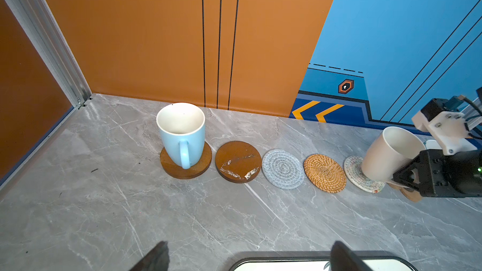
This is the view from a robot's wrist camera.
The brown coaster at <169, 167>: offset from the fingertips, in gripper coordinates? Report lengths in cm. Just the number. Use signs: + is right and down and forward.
[-16.6, 11.3, 26.3]
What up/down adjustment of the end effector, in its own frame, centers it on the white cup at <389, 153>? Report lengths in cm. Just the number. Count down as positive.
7.7
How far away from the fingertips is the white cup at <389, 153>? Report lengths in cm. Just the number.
38.0
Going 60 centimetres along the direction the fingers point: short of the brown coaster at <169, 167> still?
no
